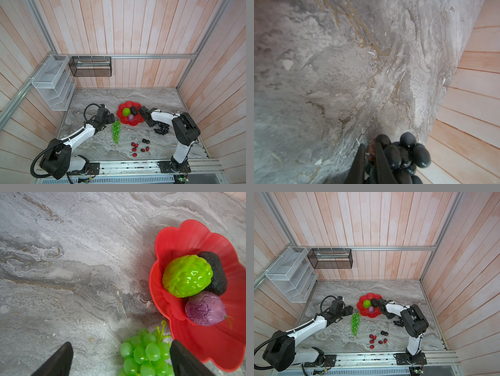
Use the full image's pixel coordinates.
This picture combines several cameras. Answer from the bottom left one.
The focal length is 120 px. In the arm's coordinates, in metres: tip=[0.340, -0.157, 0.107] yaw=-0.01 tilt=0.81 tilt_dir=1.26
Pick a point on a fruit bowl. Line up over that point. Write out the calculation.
Fruit bowl: pixel (217, 344)
Spot straight below the gripper: (102, 334)
Error right in the picture ≈ 0.206 m
Error up in the picture ≈ -0.021 m
Picture right, in the arm's axes = (cos(yaw), sin(yaw)) = (cos(-0.01), sin(-0.01)) = (1.000, -0.010)
Picture up, in the arm's axes = (-sin(yaw), cos(yaw)) = (0.010, 1.000)
Move = error right × picture right + error up × picture up = 0.206 × (1.000, -0.010) + (-0.021) × (0.010, 1.000) = (0.206, -0.023) m
Target = tip + move = (0.340, -0.157) + (0.206, -0.023) = (0.546, -0.180) m
Length of the move = √(0.206² + (-0.023)²) = 0.207 m
Lined up to begin with (within 0.02 m)? 0.207 ≥ 0.02, so no
